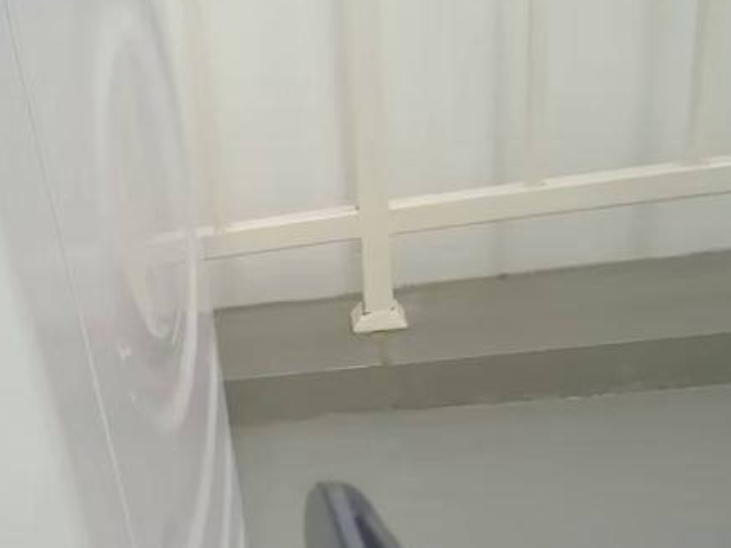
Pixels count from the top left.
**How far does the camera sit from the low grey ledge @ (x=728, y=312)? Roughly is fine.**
1.10 m

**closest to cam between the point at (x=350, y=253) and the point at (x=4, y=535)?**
The point at (x=4, y=535)

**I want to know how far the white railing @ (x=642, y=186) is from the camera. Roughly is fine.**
1.08 m

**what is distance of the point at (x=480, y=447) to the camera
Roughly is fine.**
0.98 m

